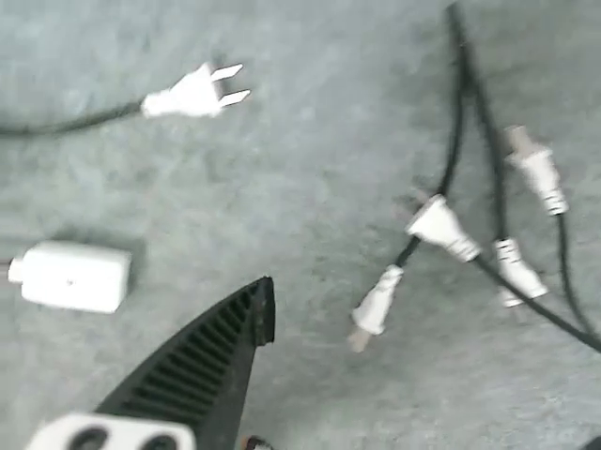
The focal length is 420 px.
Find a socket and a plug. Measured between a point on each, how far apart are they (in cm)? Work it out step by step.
Socket: pixel (70, 277), depth ≈ 24.6 cm
Plug: pixel (192, 93), depth ≈ 22.9 cm
Gap in the image plane ≈ 12.6 cm
Depth gap = 24.6 − 22.9 = 1.7 cm
Straight-line distance = √(gap in the image plane² + depth gap²) = √(12.6² + 1.7²) = 12.7 cm
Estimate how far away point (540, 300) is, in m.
0.27
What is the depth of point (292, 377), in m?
0.28
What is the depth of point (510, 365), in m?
0.28
